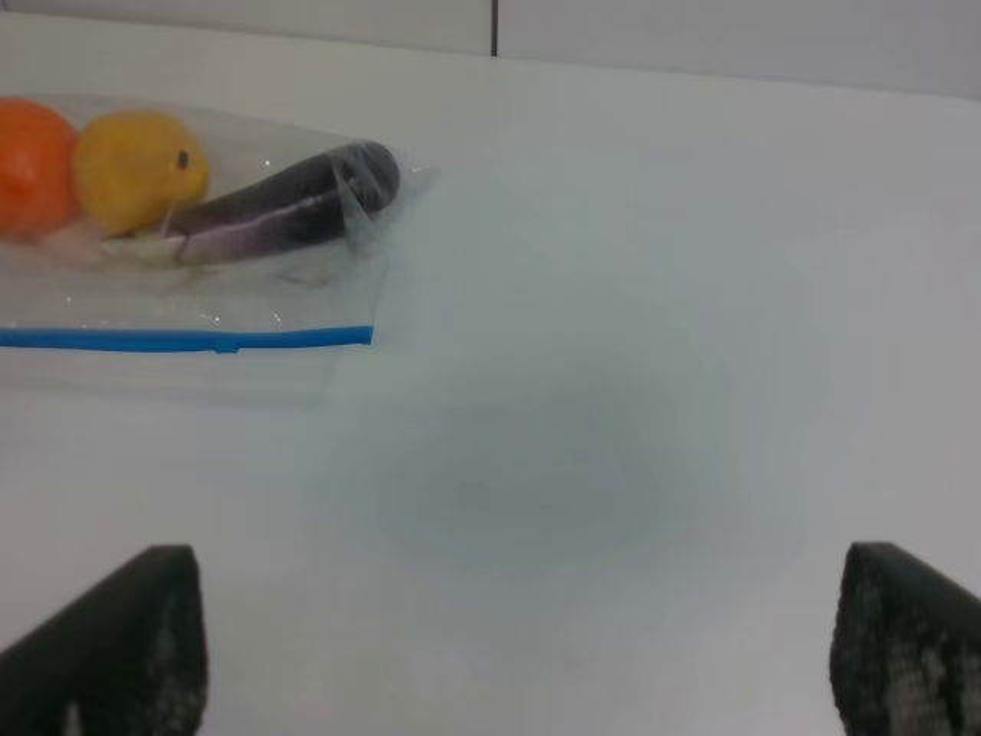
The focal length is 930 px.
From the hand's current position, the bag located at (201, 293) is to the left.
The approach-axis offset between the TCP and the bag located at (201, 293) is 404 millimetres.
